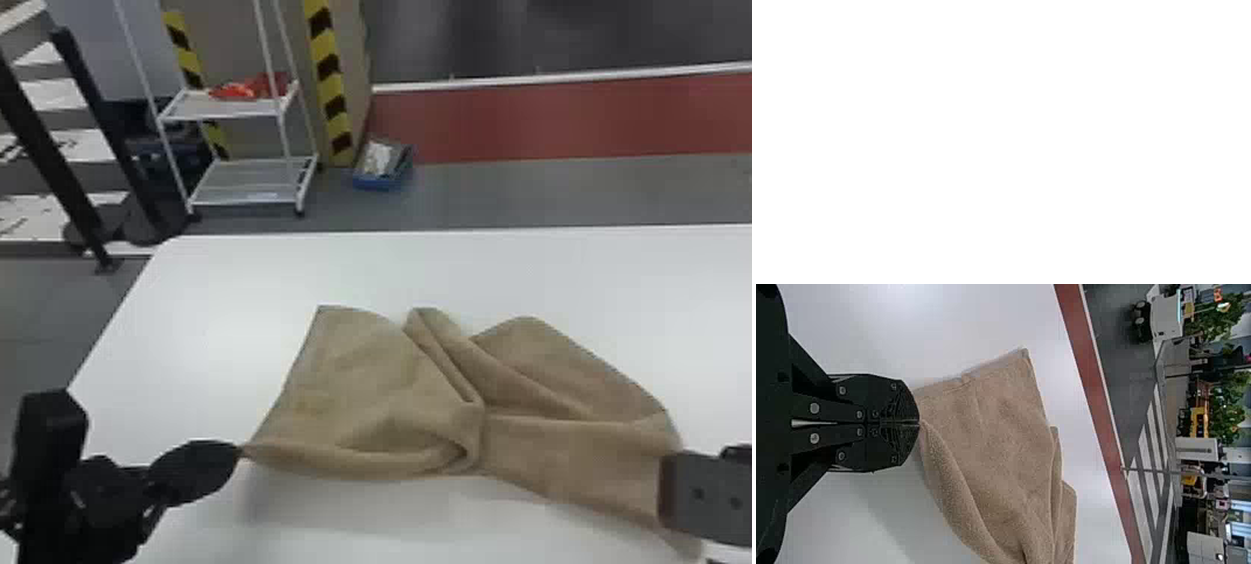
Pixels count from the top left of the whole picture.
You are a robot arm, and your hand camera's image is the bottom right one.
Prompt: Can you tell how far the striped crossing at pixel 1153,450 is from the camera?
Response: Approx. 5.16 m

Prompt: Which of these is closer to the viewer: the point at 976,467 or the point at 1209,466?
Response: The point at 976,467

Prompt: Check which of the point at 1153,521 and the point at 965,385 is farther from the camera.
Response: The point at 1153,521

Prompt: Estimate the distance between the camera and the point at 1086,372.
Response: Approx. 2.70 m

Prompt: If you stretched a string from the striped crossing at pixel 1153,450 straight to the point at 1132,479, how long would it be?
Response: Approx. 1.69 m

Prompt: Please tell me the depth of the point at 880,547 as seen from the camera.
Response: Approx. 0.24 m

